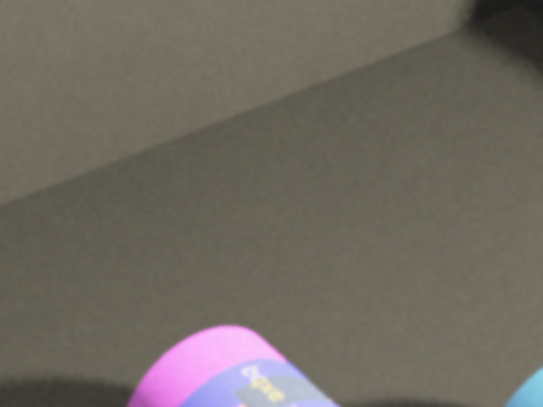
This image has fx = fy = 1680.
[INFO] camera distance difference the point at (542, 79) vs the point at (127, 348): 13 cm
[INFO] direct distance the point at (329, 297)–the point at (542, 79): 16 cm
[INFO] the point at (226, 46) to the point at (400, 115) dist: 7 cm
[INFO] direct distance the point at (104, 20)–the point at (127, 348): 12 cm
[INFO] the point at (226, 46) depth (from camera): 60 cm
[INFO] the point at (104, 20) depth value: 56 cm
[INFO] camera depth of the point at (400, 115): 62 cm
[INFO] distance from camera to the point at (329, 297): 53 cm
